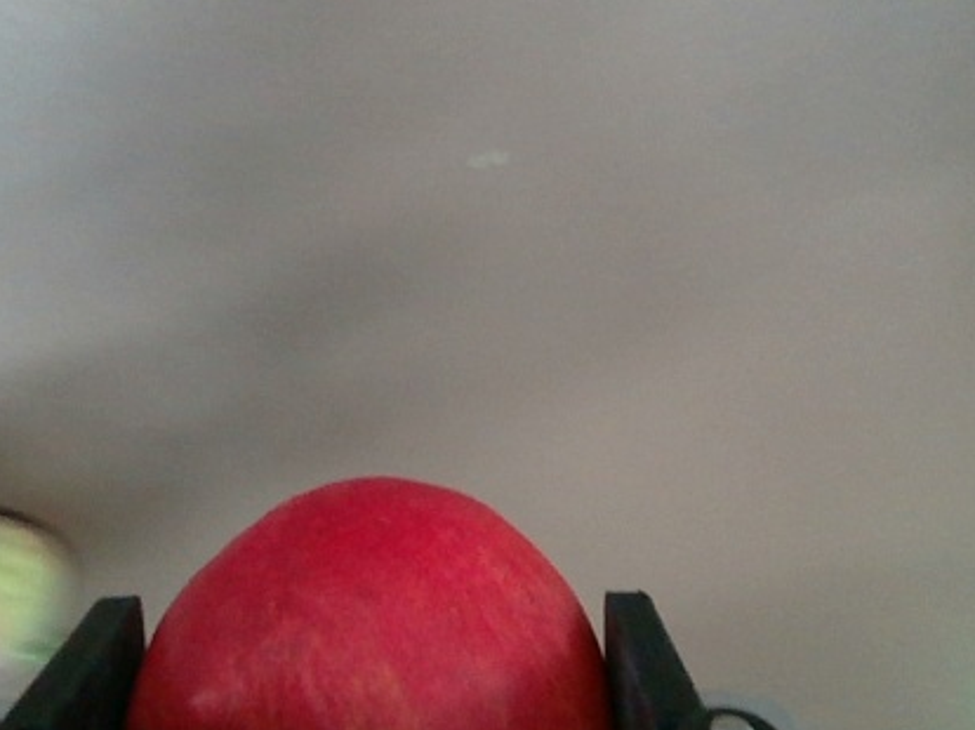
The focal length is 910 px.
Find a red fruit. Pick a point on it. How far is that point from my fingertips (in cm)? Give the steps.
Where the fingertips would meet: at (374, 620), depth ≈ 16.4 cm
Red fruit: at (373, 674), depth ≈ 11.7 cm
Ahead = object depth - fingertip depth = 11.7 - 16.4 = -4.7 cm
Right of the fingertips ≈ 0.3 cm
Down from the fingertips ≈ -1.0 cm
Total distance = √(ahead² + right² + down²) = √((-4.7)² + 0.3² + (-1.0)²) = 4.8 cm
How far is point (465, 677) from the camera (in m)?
0.118
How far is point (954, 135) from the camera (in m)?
0.330
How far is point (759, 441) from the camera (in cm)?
40.8
